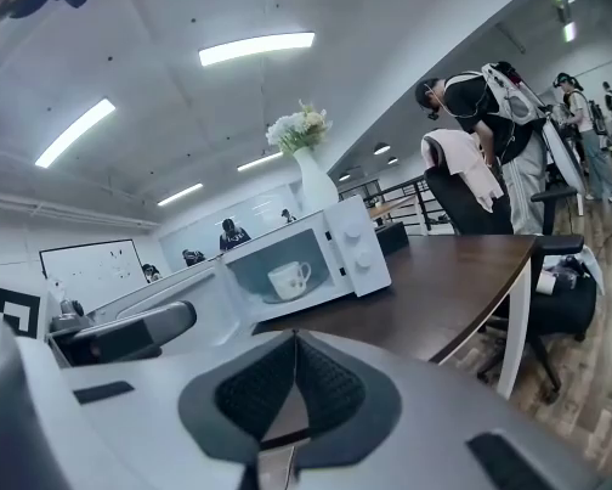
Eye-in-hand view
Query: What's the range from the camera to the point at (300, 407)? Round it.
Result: About 0.2 m.
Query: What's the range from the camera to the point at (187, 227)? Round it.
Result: About 4.8 m.
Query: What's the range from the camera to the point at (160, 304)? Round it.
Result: About 0.3 m.
